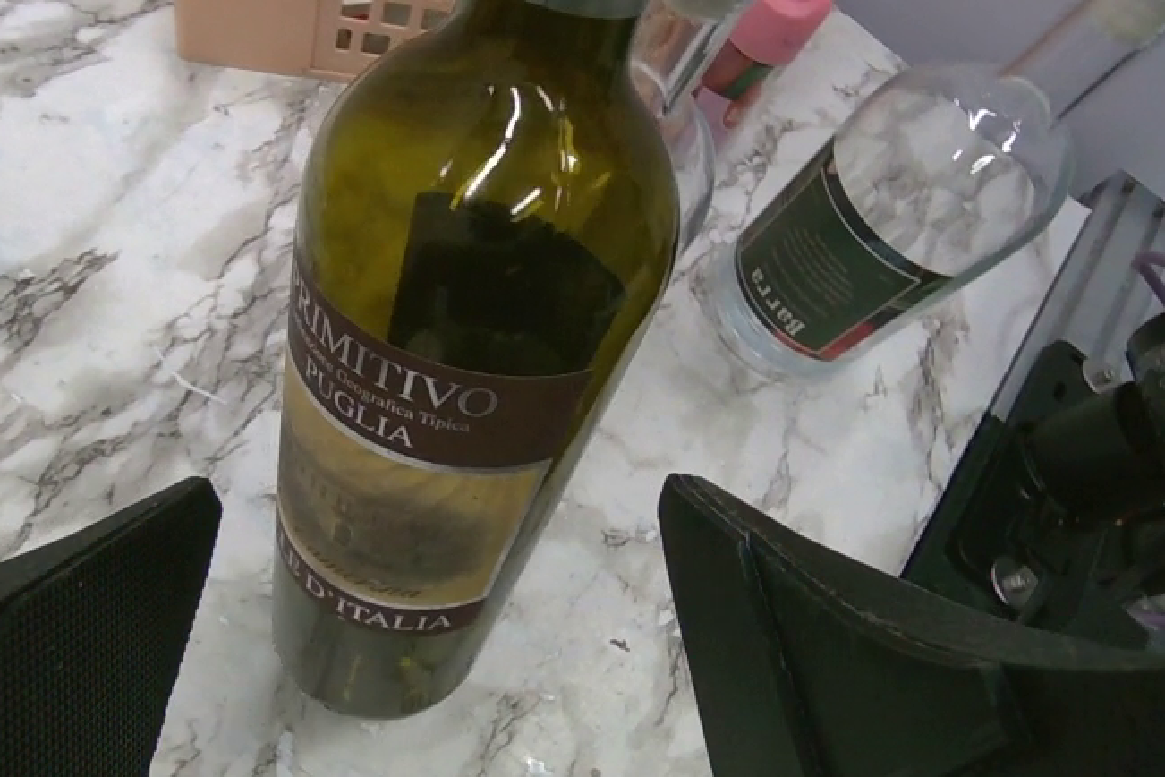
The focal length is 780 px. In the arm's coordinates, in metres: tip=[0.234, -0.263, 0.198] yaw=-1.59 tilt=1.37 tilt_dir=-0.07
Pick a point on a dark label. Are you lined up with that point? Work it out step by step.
Dark label: at (825, 253)
Spot straight below the gripper: (426, 510)
Offset right in the picture ~ 0.197 m
Offset up in the picture ~ 0.166 m
Picture right, in the arm's axes = (cos(yaw), sin(yaw)) = (cos(-1.59), sin(-1.59)) = (-0.019, -1.000)
Picture up, in the arm's axes = (-sin(yaw), cos(yaw)) = (1.000, -0.019)
Move = offset right * picture right + offset up * picture up = 0.197 * (-0.019, -1.000) + 0.166 * (1.000, -0.019) = (0.162, -0.200) m
Target = tip + move = (0.234, -0.263) + (0.162, -0.200) = (0.396, -0.463) m
Distance to move = sqrt(0.162**2 + (-0.200)**2) = 0.257 m
Lined up (within 0.02 m)? 0.257 >= 0.02, so no
